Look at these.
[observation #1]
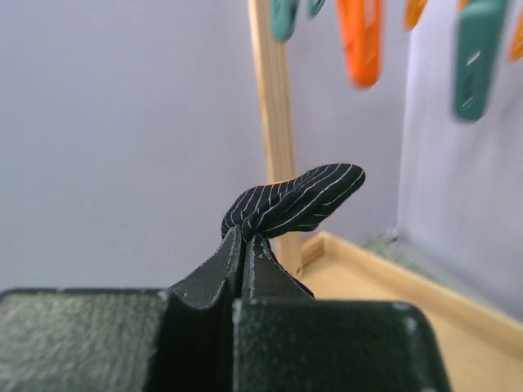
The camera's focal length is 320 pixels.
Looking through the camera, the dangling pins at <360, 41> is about 17 cm away.
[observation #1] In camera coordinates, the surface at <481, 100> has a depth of 15 cm.
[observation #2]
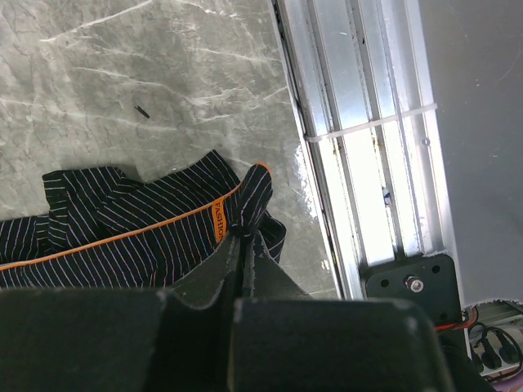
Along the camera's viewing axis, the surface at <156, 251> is 22 cm out.
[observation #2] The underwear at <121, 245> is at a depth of 21 cm.
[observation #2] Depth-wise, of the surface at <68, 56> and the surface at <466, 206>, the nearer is the surface at <68, 56>.
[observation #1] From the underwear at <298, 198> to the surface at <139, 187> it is 42 cm.
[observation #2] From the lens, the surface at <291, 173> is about 23 cm away.
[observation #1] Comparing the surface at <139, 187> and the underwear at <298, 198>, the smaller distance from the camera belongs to the underwear at <298, 198>.
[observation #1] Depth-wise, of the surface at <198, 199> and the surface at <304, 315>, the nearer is the surface at <304, 315>.
